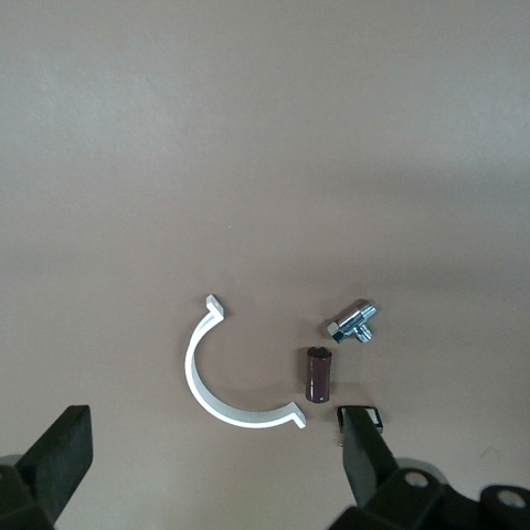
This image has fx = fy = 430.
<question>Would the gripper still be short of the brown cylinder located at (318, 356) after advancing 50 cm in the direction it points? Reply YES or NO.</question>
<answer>NO</answer>
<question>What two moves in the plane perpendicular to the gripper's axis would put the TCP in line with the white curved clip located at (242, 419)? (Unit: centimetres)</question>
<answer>Move the gripper 0.7 cm to the right and 15.5 cm down.</answer>
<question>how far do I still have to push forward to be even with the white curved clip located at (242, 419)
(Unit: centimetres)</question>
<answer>35.5 cm.</answer>
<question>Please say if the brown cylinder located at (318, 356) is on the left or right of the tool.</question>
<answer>It's right for the brown cylinder located at (318, 356).</answer>
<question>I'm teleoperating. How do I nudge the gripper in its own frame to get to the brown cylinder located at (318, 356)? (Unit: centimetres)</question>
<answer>Using the gripper's own axes, the move from the fingertips to the brown cylinder located at (318, 356) is 9.6 cm to the right, 6.7 cm down and 32.9 cm forward.</answer>
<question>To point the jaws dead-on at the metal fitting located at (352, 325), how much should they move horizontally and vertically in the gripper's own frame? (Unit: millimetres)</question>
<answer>To line the gripper up with the metal fitting located at (352, 325) in its own frame, it should move 133 mm to the right and 29 mm down.</answer>
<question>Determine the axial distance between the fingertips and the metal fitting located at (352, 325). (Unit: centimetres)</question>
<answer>Still 32.1 cm.</answer>
